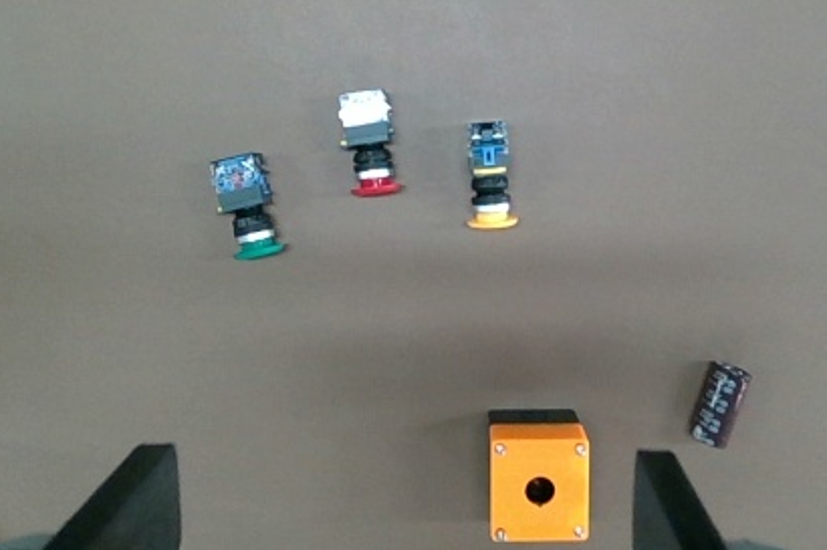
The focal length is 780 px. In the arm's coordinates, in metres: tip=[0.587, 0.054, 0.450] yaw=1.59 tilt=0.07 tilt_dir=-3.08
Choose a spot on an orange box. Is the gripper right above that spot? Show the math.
Orange box: pixel (537, 450)
Where the gripper would land: (448, 235)
Offset right in the picture ≈ 0.064 m
Offset up in the picture ≈ -0.153 m
Picture right, in the arm's axes = (cos(yaw), sin(yaw)) = (cos(1.59), sin(1.59)) = (-0.019, 1.000)
Picture up, in the arm's axes = (-sin(yaw), cos(yaw)) = (-1.000, -0.019)
Move = offset right × picture right + offset up × picture up = 0.064 × (-0.019, 1.000) + (-0.153) × (-1.000, -0.019) = (0.152, 0.067) m
Goal = tip + move = (0.587, 0.054) + (0.152, 0.067) = (0.739, 0.121) m
Distance to move = √(0.152² + 0.067²) = 0.166 m
Lined up (within 0.02 m)? 0.166 ≥ 0.02, so no
